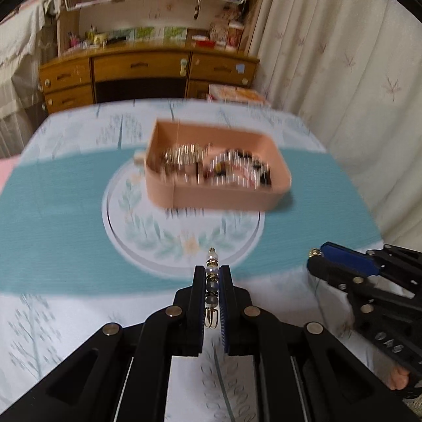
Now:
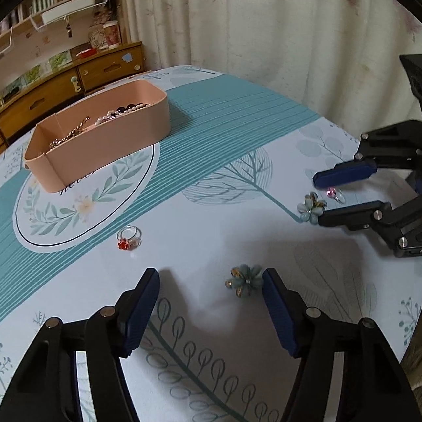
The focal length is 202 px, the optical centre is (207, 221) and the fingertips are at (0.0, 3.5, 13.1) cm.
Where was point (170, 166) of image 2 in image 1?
[268, 247]
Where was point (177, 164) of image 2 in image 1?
[274, 248]
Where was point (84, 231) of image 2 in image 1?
[184, 267]
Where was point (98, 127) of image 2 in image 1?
[233, 188]
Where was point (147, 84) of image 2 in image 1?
[271, 143]
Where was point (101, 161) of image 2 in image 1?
[213, 206]
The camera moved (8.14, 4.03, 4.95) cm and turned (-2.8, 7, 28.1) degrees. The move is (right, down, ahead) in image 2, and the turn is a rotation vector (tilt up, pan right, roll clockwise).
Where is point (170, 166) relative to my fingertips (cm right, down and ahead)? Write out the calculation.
Match in image 1: (268, 247)
Lens distortion: small
Without the rotation = (268, 247) rotated by (2.8, -7, -28.1) degrees = (245, 212)
Parallax in x = 245 − 170 = 75 px
Pixels from centre = 245 − 207 = 38 px
Depth = (focal length × move right − pixels from centre × move ahead) ÷ parallax = (202 × 8.14 − 38 × 4.95) ÷ 75 = (1644.28 − 188.1) ÷ 75 = 1456.18 ÷ 75 = 19.4 cm
Right of the camera ≈ -3.7 cm
Down from the camera ≈ -5.5 cm
From the fingertips = (right, down, depth) − fingertips = (-3.7, -5.5, 19.4) − (0.0, 3.5, 13.1) = (-3.7, -9.0, 6.3) cm
Between the fingers? no
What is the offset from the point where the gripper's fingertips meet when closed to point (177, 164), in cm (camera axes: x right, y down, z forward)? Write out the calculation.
Match in image 1: (274, 248)
Lens distortion: small
Without the rotation = (274, 248) rotated by (2.8, -7, -28.1) degrees = (251, 210)
Parallax in x = 251 − 177 = 74 px
Pixels from centre = 251 − 207 = 44 px
Depth = (focal length × move right − pixels from centre × move ahead) ÷ parallax = (202 × 8.14 − 44 × 4.95) ÷ 74 = (1644.28 − 217.8) ÷ 74 = 1426.48 ÷ 74 = 19.3 cm
Right of the camera ≈ -3.0 cm
Down from the camera ≈ -5.6 cm
From the fingertips = (right, down, depth) − fingertips = (-3.0, -5.6, 19.3) − (0.0, 3.5, 13.1) = (-3.0, -9.1, 6.2) cm
Between the fingers? no
